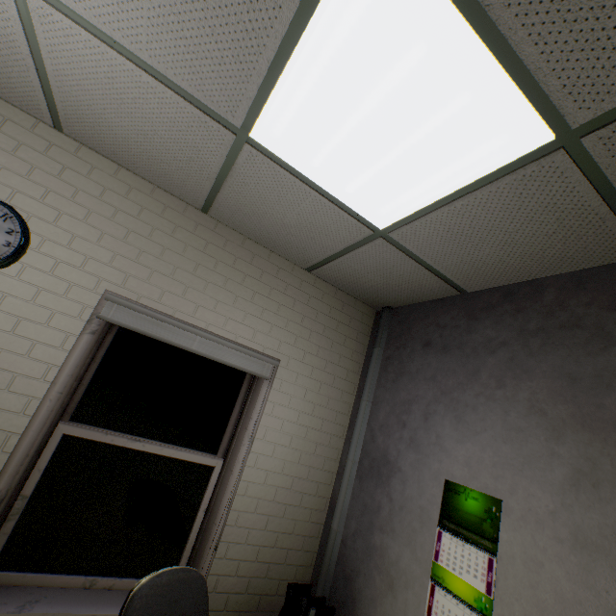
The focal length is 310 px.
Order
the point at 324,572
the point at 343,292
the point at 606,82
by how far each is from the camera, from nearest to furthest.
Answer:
the point at 606,82, the point at 324,572, the point at 343,292

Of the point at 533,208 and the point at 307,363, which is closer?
the point at 533,208

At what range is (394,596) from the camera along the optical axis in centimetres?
187

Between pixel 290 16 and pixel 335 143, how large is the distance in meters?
0.51

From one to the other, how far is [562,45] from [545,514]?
6.15 ft

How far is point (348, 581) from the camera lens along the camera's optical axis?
2.16 meters

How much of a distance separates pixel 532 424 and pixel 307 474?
1.70 m

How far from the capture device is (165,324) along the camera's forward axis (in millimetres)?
2164

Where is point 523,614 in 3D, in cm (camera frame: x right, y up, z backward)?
(96, -137, -137)

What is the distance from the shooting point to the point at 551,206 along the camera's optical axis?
1447 millimetres

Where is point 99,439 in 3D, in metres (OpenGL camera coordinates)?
(-1.36, -0.86, -2.01)

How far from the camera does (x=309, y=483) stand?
8.45 feet

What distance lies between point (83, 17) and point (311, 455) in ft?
9.77

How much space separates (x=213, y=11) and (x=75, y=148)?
157 cm

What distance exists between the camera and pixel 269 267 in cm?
269

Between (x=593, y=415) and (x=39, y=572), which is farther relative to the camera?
(x=39, y=572)

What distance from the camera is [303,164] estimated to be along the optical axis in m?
1.66

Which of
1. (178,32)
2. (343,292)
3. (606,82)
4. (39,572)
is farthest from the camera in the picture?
(343,292)

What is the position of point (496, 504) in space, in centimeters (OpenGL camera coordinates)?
(99, -104, -163)

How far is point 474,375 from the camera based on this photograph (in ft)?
6.67

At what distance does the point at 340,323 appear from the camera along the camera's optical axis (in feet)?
9.77

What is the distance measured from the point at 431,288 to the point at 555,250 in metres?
0.87

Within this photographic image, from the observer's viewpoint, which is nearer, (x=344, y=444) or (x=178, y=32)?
(x=178, y=32)
